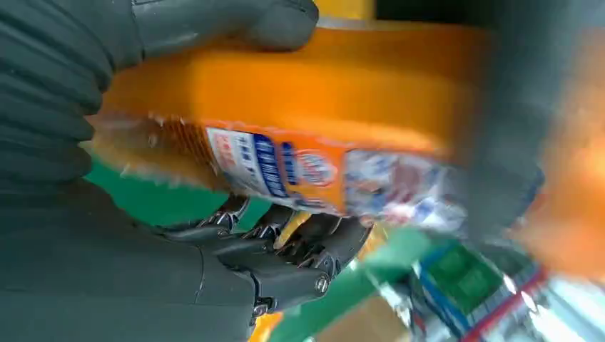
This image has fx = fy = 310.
Of the surface at 359,323 and the surface at 149,201, which is a longer way from the camera?
(A) the surface at 149,201
(B) the surface at 359,323
B

Is the surface at 117,176 out past 7 inches from the camera?
(A) Yes
(B) No
A

What is the distance between the camera and the surface at 128,182?
(A) 21.9 inches
(B) 10.6 inches
B

depth of the surface at 177,201
(A) 12.1 inches
(B) 18.5 inches
A

Guess how far the surface at 163,205 is from the lens.
(A) 11.9 inches
(B) 20.4 inches
A

Please tell me the depth of the surface at 162,196 as seen from the camera.
(A) 11.7 inches
(B) 7.9 inches
(C) 17.1 inches
A

Tell me how far it is between the surface at 359,323 and the surface at 117,176.
(A) 56.9 inches
(B) 117.8 inches
(C) 27.5 inches
(D) 243.8 inches
C

Distance between the surface at 162,196 and the surface at 149,201 please
0.5 inches.

